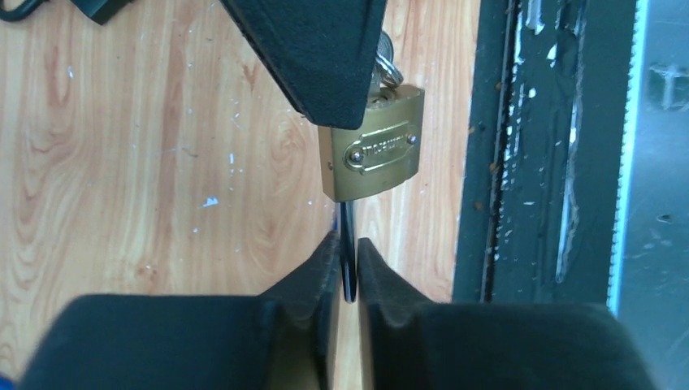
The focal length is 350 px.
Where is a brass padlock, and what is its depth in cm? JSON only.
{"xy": [369, 154], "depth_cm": 9.0}
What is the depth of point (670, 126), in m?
0.34
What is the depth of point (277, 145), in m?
0.31
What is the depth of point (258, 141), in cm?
31.0
